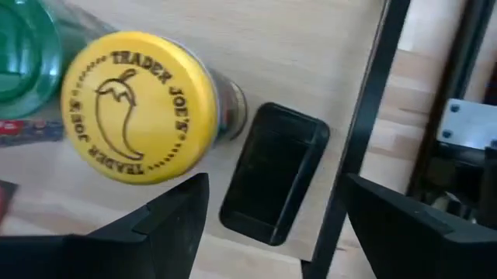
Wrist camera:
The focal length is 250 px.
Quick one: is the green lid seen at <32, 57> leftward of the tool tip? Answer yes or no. Yes.
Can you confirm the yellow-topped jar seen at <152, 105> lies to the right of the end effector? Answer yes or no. No.
